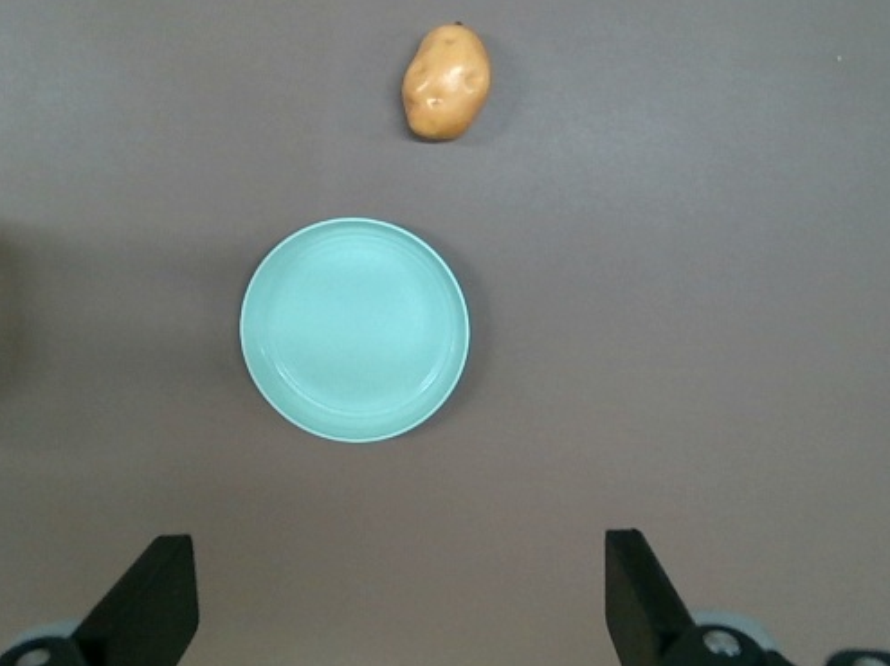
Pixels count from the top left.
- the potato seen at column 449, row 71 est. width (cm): 6.5
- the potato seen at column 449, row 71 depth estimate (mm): 537
